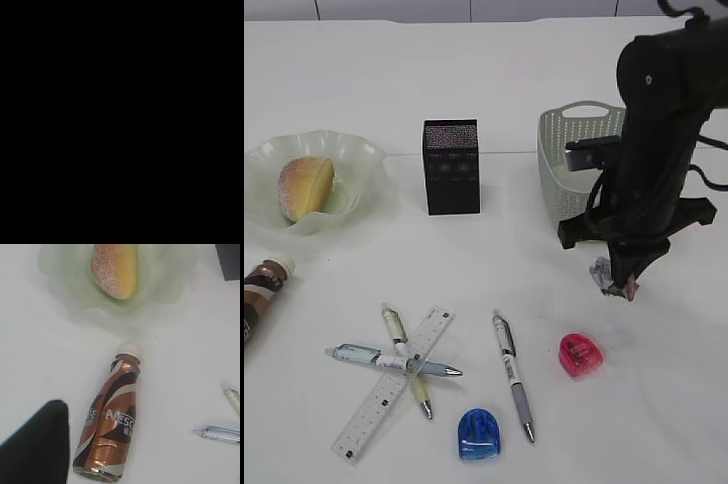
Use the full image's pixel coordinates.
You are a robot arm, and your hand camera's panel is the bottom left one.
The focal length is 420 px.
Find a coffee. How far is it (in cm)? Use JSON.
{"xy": [111, 422], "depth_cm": 47.4}
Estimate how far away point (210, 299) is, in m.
0.631
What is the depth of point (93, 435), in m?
0.468
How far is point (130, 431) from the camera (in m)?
0.487
